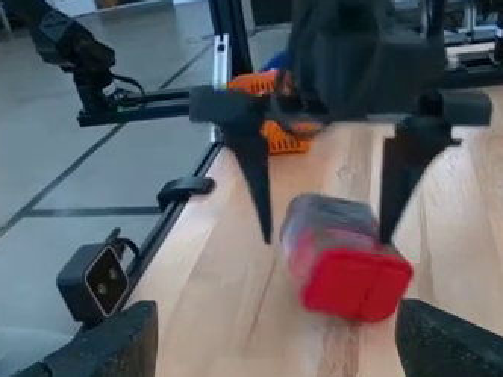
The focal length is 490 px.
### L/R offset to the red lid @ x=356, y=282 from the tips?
2.7 inches right

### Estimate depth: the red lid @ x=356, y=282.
12.1 inches

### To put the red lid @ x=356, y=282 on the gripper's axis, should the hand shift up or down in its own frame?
down

